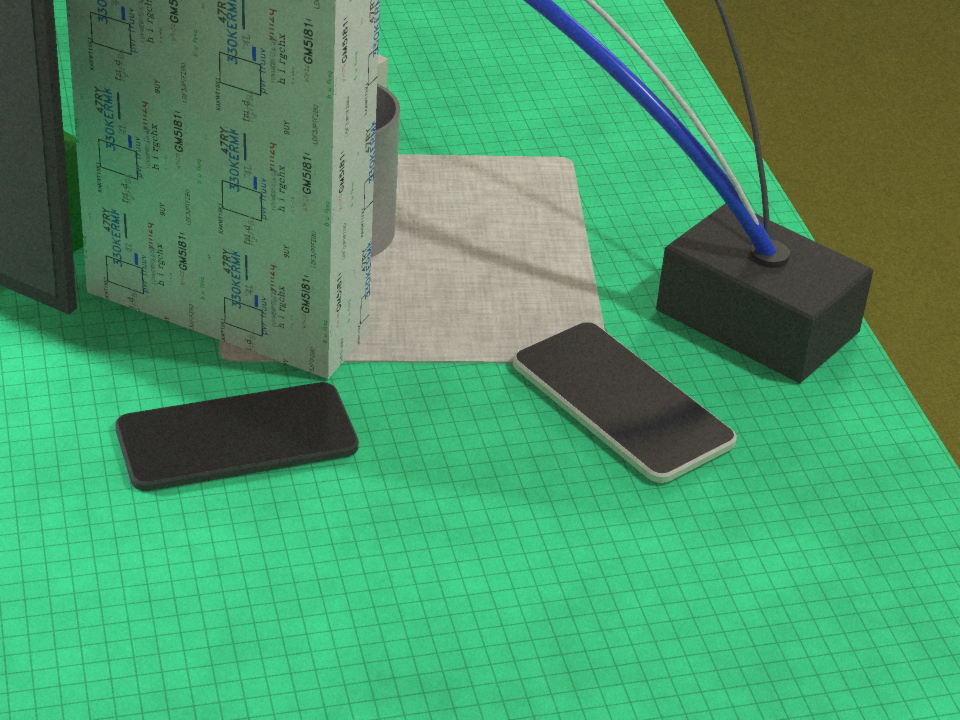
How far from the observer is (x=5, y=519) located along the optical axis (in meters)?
1.262

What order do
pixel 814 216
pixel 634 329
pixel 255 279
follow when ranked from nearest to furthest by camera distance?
pixel 255 279
pixel 634 329
pixel 814 216

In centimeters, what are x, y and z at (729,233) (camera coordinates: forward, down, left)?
(145.1, -9.0, -17.8)

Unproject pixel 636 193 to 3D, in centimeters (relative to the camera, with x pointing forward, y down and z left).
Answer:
(159.0, -13.0, -12.2)

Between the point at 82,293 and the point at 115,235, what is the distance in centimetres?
6.9

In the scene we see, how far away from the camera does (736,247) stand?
143.8 centimetres

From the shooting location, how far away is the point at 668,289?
1453mm

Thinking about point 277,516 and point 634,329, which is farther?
point 634,329

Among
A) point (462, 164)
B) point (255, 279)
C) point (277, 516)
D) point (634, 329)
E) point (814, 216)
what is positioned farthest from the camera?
point (814, 216)

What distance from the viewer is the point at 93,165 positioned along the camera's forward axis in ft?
4.498

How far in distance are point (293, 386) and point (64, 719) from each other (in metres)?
0.311

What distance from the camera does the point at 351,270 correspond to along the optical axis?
1361 mm

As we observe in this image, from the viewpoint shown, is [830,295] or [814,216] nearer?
[830,295]

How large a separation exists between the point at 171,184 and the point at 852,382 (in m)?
0.488

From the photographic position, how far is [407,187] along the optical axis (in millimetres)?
1574

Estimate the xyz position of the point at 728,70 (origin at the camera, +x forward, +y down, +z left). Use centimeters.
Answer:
(343.4, -48.8, -41.9)

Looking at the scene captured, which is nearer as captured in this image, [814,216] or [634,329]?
[634,329]

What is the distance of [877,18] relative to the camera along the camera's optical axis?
11.841ft

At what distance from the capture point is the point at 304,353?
54.38 inches

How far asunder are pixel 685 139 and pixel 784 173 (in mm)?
1844

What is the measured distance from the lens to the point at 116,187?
1373 mm

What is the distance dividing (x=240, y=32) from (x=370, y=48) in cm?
8.2

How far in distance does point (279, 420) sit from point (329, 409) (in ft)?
0.114
